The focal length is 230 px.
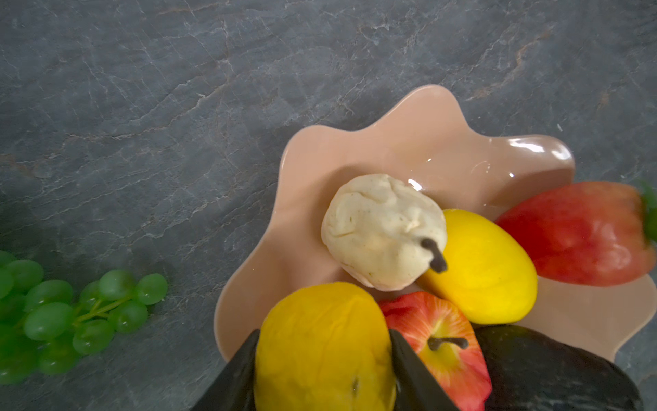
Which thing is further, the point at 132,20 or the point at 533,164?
the point at 132,20

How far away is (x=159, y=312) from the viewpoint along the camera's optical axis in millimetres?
162

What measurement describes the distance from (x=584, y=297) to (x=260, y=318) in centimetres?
21.6

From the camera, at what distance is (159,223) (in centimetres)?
17.5

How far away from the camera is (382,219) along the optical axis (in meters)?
0.096

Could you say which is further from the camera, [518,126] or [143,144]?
[518,126]

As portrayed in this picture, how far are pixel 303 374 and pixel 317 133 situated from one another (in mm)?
113

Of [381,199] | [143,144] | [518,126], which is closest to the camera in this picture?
[381,199]

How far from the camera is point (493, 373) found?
0.125 metres

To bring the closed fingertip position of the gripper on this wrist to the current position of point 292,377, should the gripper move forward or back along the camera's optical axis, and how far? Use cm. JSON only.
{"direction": "back", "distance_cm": 2.7}

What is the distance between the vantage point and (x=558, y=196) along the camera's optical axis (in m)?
0.140

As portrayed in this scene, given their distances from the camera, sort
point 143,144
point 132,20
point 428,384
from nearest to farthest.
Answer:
point 428,384 < point 143,144 < point 132,20

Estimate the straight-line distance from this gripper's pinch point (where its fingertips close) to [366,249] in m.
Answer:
0.040

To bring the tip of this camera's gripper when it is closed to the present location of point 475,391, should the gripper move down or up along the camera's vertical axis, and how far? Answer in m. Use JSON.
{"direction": "down", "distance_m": 0.028}

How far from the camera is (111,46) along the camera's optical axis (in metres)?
0.203

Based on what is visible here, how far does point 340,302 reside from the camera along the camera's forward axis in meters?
0.080

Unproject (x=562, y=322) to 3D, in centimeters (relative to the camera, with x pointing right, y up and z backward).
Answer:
(16.6, -7.5, -16.1)

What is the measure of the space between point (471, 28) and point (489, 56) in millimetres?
39

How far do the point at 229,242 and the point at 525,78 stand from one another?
13.95 inches

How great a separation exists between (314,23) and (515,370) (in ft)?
1.010

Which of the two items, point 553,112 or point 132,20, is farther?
point 553,112

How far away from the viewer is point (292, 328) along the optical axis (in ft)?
0.246

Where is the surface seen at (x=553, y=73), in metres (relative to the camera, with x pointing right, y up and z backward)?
(0.268, 0.150, -0.271)

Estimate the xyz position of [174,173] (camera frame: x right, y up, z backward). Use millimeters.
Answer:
(-123, 27, -185)

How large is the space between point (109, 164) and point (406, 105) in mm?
228

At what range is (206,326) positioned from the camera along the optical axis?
0.164 metres

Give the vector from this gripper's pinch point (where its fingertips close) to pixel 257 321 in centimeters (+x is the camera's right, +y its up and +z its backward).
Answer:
(-3.5, -0.3, -2.4)
